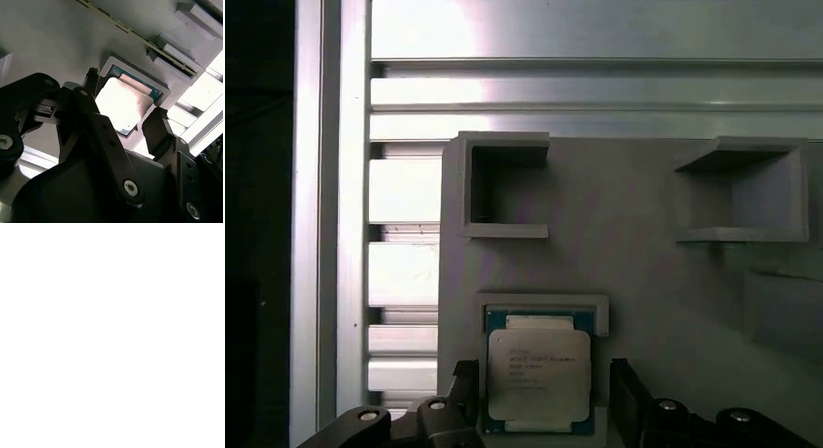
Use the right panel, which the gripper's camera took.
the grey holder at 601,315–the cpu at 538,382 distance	4 cm.
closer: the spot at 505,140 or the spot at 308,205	The spot at 505,140.
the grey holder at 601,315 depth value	16 cm.
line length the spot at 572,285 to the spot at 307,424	14 cm.
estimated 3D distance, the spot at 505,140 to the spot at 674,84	10 cm.
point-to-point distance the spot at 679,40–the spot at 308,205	20 cm.
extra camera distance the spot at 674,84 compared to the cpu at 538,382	3 cm.
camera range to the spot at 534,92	18 cm.
